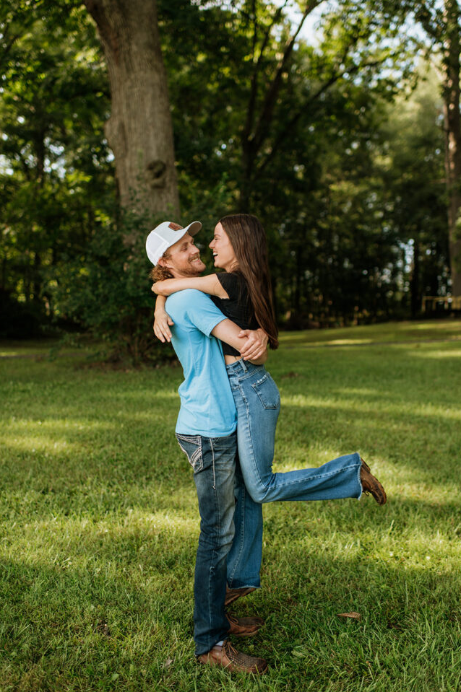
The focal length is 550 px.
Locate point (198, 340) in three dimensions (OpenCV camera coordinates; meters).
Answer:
(-0.14, -0.03, 2.37)

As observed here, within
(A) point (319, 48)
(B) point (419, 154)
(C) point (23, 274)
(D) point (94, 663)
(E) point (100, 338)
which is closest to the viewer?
(D) point (94, 663)

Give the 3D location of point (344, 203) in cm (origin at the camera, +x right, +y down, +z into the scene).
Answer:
(740, -925, 3573)

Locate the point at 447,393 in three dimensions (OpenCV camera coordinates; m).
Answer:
(3.26, 0.71, 8.26)

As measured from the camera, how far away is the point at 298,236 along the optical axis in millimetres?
34819

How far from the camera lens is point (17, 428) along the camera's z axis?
6.22m

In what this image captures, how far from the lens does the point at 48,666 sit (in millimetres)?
2369

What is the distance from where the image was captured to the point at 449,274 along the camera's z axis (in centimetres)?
3903

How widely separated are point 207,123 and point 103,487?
729 inches

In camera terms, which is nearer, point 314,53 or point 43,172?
point 314,53

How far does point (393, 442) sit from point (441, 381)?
14.2 feet

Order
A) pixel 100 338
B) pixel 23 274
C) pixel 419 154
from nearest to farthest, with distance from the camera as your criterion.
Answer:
pixel 100 338 < pixel 23 274 < pixel 419 154

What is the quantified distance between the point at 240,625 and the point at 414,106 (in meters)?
40.1

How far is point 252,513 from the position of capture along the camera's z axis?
105 inches

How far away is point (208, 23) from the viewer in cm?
1590

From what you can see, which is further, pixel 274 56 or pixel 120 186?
pixel 274 56

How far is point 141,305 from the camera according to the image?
9900 mm

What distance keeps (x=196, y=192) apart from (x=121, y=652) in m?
10.1

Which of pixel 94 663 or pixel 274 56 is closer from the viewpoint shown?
pixel 94 663

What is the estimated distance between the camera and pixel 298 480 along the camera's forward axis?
8.25 ft

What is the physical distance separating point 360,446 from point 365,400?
250 centimetres

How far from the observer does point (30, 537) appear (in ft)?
11.4

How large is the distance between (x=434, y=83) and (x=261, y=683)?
131 ft
